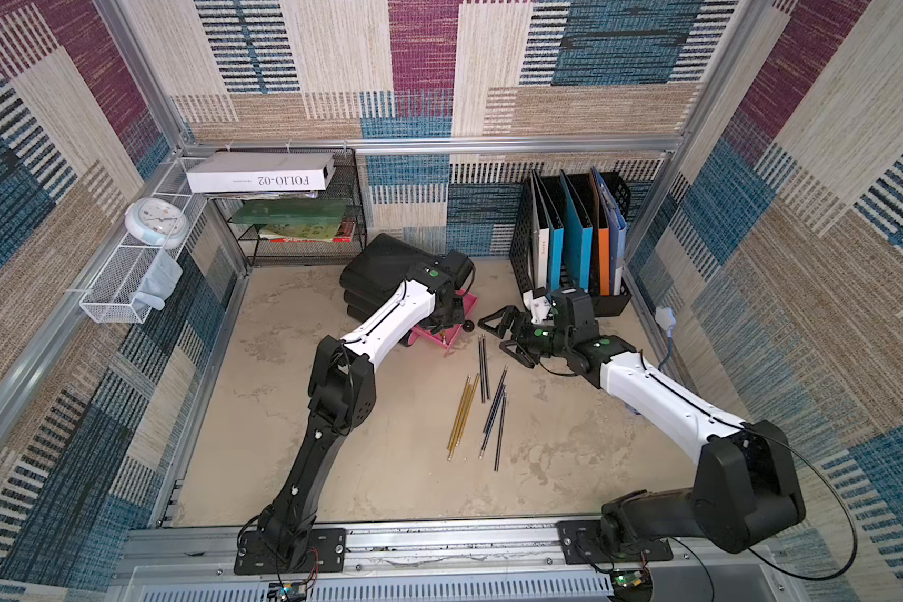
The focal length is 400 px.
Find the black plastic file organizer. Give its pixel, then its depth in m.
(564, 234), 0.872 m
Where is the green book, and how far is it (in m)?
(328, 212), 1.017 m
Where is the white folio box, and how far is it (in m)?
(258, 176), 0.798 m
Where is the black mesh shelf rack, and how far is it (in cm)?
(326, 228), 103.8 cm
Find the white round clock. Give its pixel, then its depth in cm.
(166, 222), 77.4 cm
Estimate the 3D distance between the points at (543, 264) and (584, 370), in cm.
37.0
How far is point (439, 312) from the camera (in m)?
0.791
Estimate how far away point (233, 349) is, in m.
1.039
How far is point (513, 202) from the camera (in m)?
1.124
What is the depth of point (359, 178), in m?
1.023
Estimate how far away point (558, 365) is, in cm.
99.8
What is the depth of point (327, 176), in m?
0.882
